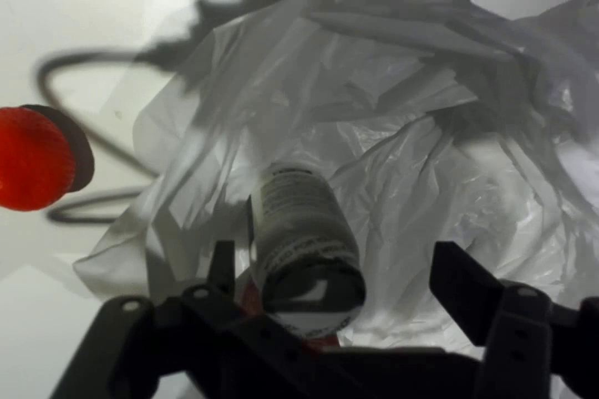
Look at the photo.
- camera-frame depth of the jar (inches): 6.2
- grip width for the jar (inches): 1.6
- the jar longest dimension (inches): 3.0
